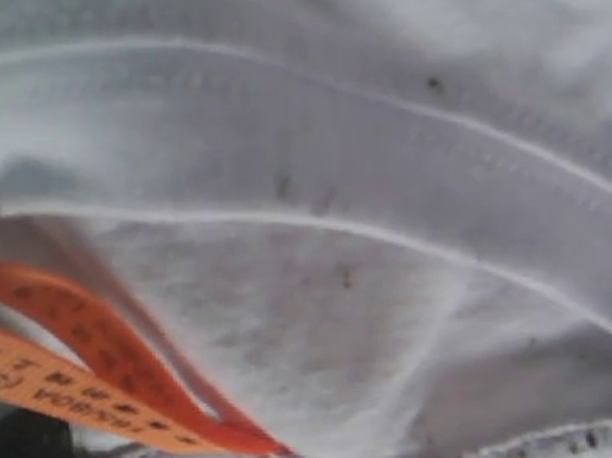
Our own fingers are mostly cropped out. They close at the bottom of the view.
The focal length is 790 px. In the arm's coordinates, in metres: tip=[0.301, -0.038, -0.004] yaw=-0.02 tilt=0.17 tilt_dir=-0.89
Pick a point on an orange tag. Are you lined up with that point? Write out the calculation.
Orange tag: pixel (55, 348)
Going straight down, the gripper lands at: (384, 454)
Error right in the image ≈ -0.042 m
Error up in the image ≈ 0.027 m
Image right, in the arm's axes = (cos(yaw), sin(yaw)) = (cos(-0.02), sin(-0.02)) = (1.000, -0.020)
Image up, in the arm's axes = (-sin(yaw), cos(yaw)) = (0.020, 1.000)
Move = error right × image right + error up × image up = -0.042 × (1.000, -0.020) + 0.027 × (0.020, 1.000) = (-0.041, 0.028) m
Target = tip + move = (0.301, -0.038) + (-0.041, 0.028) = (0.260, -0.010) m
Distance to move = √((-0.041)² + 0.028²) = 0.050 m
Lined up (within 0.02 m)? 0.050 ≥ 0.02, so no
